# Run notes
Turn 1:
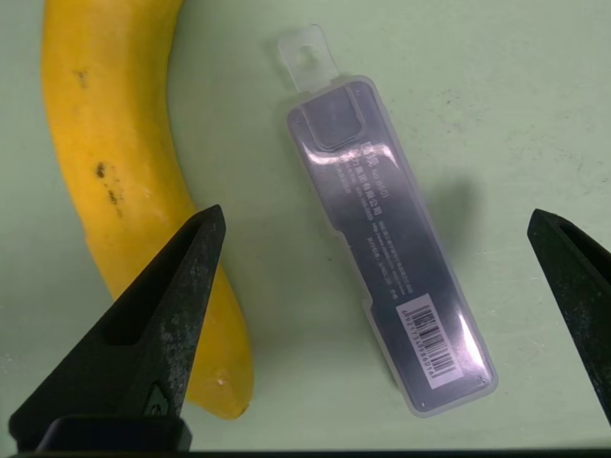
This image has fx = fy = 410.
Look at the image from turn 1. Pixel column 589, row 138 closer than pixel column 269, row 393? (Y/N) Y.
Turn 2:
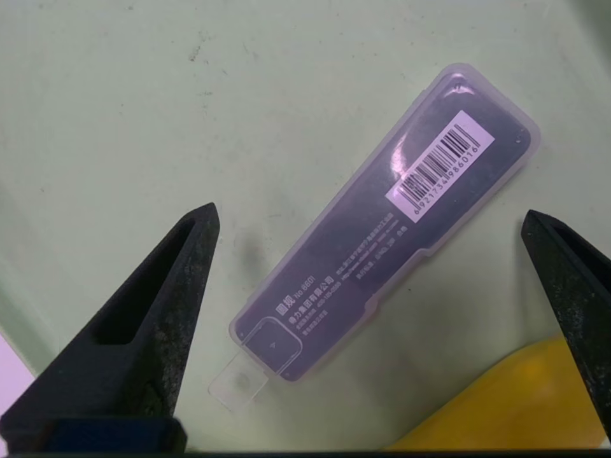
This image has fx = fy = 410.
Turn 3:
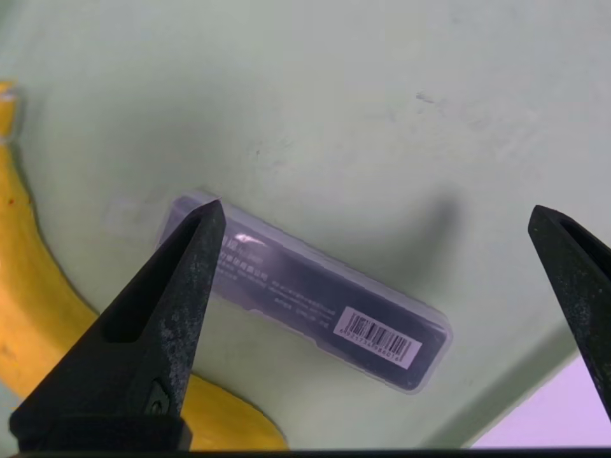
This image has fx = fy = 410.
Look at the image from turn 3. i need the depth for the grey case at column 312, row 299 About 0.165 m.
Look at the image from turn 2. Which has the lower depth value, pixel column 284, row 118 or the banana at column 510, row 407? The banana at column 510, row 407.
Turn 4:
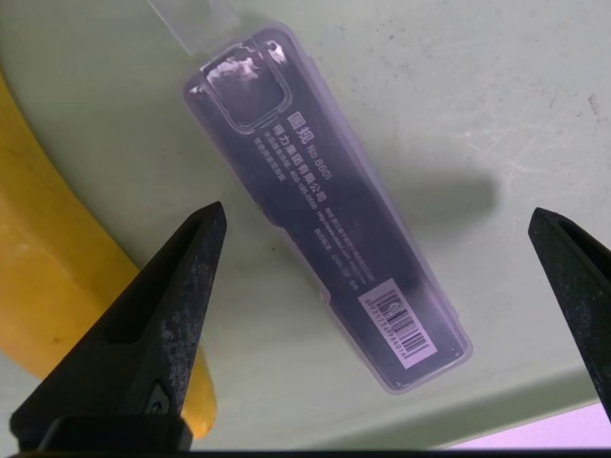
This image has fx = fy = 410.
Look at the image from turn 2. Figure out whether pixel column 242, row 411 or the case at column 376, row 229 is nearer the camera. The case at column 376, row 229.
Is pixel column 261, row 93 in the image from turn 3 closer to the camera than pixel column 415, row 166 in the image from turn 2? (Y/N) N.
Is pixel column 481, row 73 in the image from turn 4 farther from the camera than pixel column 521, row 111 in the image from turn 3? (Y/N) N.
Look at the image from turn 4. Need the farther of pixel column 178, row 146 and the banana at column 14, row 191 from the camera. Pixel column 178, row 146.
